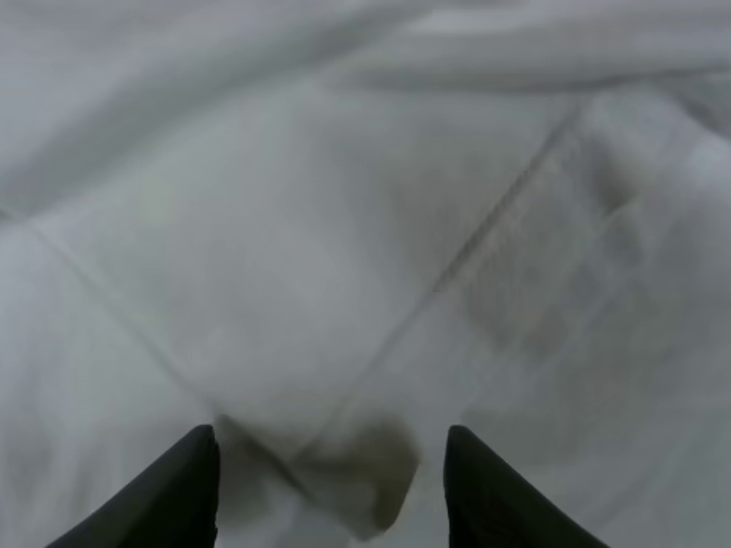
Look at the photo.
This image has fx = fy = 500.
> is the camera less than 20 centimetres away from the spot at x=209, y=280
yes
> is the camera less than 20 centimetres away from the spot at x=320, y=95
yes
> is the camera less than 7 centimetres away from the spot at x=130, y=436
no
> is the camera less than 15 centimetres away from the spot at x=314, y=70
yes
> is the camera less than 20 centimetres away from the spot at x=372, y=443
yes
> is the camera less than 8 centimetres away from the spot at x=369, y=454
no
